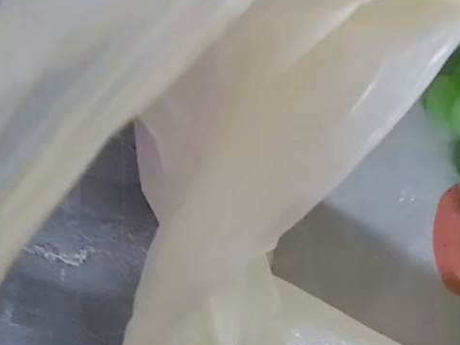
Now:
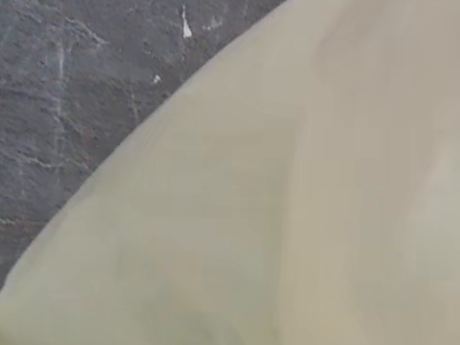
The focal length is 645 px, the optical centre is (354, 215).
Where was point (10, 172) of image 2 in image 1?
out of view
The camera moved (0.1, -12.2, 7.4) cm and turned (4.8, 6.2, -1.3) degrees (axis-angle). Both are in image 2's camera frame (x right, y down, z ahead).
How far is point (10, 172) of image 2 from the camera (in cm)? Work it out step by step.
Same point in image 1: out of view, so can't triangulate
Estimated depth: about 16.1 cm
